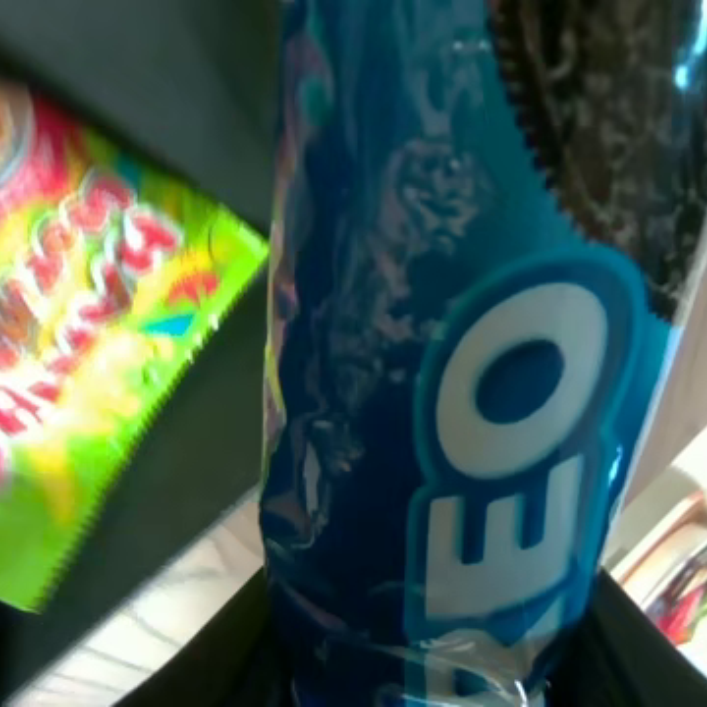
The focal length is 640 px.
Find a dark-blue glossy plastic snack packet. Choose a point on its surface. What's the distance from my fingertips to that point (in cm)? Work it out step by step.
Where the fingertips would meet: pixel (419, 580), depth ≈ 9.5 cm
Dark-blue glossy plastic snack packet: pixel (509, 146), depth ≈ 4.9 cm
Ahead = object depth − fingertip depth = 4.9 − 9.5 = -4.6 cm
Right of the fingertips ≈ 0.7 cm
Down from the fingertips ≈ -5.0 cm
Total distance = √(ahead² + right² + down²) = √((-4.6)² + 0.7² + (-5.0)²) = 6.8 cm
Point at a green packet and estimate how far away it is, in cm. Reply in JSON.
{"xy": [20, 273], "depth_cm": 17.3}
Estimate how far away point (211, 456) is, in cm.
21.1
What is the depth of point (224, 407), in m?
0.219
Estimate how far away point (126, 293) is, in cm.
20.5
